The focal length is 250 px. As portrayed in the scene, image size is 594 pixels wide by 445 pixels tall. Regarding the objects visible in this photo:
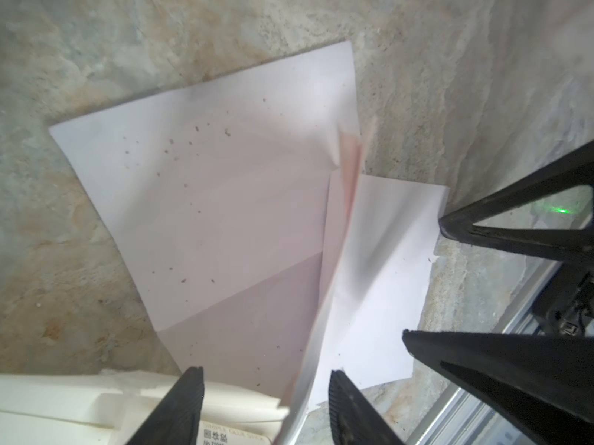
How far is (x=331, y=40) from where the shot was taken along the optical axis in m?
0.121

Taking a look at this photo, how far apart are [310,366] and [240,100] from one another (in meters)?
0.143

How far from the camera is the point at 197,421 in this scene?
76 mm

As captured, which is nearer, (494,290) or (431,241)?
(431,241)

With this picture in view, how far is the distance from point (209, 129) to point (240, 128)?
0.013m

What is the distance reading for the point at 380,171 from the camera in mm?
146

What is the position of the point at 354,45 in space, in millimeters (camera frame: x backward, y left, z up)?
(-126, -26, 77)

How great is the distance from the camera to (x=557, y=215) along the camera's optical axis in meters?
0.224

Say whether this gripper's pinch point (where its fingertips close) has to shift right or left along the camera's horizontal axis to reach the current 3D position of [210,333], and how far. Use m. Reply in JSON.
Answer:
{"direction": "left", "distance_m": 0.032}

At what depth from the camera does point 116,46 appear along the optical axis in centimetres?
8.7

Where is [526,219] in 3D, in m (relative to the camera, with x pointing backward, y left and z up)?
(-0.210, -0.169, 0.001)

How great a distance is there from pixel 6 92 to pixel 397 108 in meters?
0.166

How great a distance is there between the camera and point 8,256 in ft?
0.269

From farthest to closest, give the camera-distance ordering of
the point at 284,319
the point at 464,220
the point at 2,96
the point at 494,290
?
1. the point at 494,290
2. the point at 464,220
3. the point at 284,319
4. the point at 2,96

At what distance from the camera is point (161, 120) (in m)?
0.096

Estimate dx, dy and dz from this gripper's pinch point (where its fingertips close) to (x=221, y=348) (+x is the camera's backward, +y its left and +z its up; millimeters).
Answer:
(-34, 28, -6)

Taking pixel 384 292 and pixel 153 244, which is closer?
pixel 153 244

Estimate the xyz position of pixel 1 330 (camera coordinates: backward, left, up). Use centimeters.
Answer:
(-8.4, 12.0, -4.1)

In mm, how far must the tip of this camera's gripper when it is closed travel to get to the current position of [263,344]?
45

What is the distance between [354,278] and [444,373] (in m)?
0.057

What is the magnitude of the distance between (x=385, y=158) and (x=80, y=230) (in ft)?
0.494

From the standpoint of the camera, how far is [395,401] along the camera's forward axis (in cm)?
19.6

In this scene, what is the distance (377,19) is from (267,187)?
3.57 inches

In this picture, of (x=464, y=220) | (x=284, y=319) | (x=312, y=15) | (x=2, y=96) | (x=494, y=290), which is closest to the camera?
(x=2, y=96)

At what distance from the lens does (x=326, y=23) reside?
0.388 ft

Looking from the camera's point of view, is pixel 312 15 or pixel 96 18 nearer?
pixel 96 18

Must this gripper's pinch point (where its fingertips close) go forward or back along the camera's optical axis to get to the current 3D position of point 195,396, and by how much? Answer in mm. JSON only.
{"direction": "back", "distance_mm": 18}
